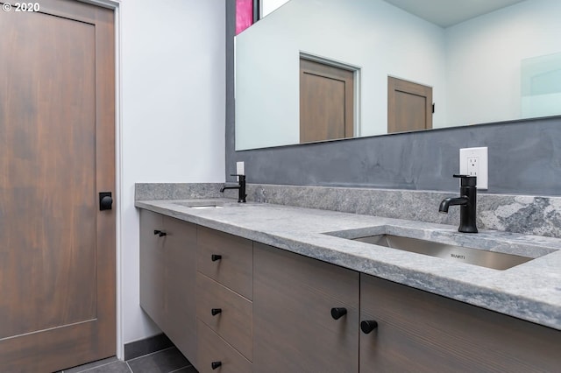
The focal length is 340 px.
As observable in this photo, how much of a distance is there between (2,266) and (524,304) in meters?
2.09

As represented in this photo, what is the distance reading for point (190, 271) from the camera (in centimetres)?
142

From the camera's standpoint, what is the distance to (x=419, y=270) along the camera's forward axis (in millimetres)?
547

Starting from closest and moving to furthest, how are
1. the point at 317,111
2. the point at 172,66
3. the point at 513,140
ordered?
the point at 513,140
the point at 317,111
the point at 172,66

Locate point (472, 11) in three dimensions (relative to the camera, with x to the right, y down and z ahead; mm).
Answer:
(622, -568, 1110)

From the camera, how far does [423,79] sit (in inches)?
48.8

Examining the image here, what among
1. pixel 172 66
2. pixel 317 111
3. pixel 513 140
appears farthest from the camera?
pixel 172 66

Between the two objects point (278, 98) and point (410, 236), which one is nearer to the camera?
point (410, 236)

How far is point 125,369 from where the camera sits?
183cm

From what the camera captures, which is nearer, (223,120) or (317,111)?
(317,111)

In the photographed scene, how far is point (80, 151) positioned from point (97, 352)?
1.12m

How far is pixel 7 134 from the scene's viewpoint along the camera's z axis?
5.49 ft

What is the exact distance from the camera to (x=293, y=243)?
821 millimetres

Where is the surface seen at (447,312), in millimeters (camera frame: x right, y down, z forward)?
(260, 196, 532)

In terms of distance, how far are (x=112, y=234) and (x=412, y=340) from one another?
181cm

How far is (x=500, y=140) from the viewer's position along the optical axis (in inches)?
40.6

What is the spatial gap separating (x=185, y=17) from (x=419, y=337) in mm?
2225

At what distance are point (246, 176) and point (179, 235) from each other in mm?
762

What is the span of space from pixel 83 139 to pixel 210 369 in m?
1.38

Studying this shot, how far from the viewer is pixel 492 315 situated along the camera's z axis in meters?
0.48

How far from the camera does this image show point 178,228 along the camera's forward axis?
1.52 meters

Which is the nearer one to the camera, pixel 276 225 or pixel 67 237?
pixel 276 225

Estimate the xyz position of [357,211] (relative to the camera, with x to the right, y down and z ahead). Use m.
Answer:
(0.32, 0.10, 1.41)
